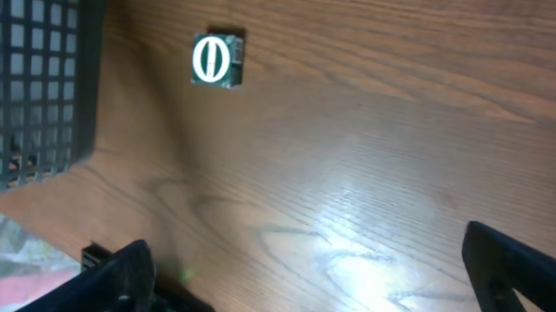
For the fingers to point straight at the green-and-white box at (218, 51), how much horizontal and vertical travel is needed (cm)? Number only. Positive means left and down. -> [+10.1, -2.0]
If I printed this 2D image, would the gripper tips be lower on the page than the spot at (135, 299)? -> no
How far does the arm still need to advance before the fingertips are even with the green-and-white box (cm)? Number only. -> 32.2
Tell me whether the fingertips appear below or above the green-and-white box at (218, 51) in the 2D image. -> below
